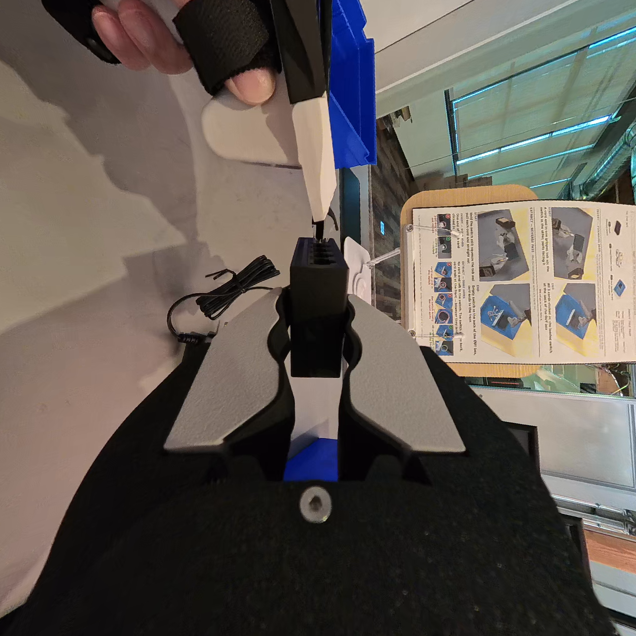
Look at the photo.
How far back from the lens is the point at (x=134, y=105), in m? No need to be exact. approx. 0.22 m
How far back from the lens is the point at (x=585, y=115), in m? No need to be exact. approx. 3.90 m
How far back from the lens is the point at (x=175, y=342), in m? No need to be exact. approx. 0.25 m
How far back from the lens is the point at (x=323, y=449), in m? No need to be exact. approx. 0.41 m
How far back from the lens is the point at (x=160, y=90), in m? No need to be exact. approx. 0.24 m
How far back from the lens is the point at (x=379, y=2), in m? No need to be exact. approx. 2.40 m
